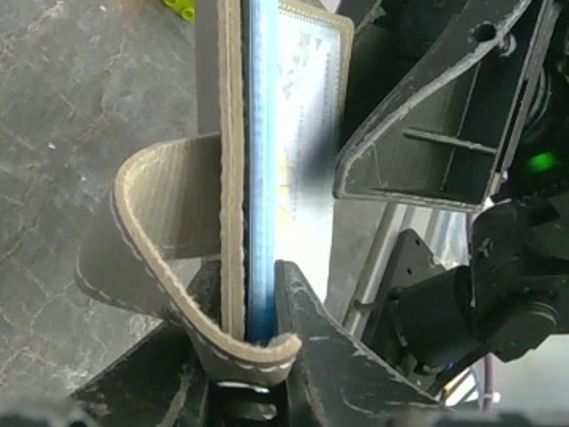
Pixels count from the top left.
Q: Between the surface at <214, 234> and the surface at <111, 78>, how far is it, in mm? A rough figure will do. Digits only.
A: 324
Q: How far from the surface at <149, 38> is the surface at <217, 309>, in mm? A rough figure will do. Digits only.
A: 376
Q: Tell me the distance between the camera and the surface at <111, 78>. Measure in mm. A rough figure will do. Digits only.
A: 413
Q: What's the camera's distance to the surface at <103, 59>, in mm? A rough figure will do. Digits only.
A: 415
Q: Does the surface at <149, 38> sit beyond the 600 mm mark from the camera?
A: No
Q: how far away is the surface at <217, 309> from the camera in this shot
Measure in mm. A rough figure will do. Digits only.
A: 114
Q: How far do you reckon the surface at <103, 59> is from the surface at <90, 3>, in mm? A rough figure will do. Digits only.
A: 42
Q: Does the surface at <214, 234> lie farther from the camera than the surface at <90, 3>?
A: No
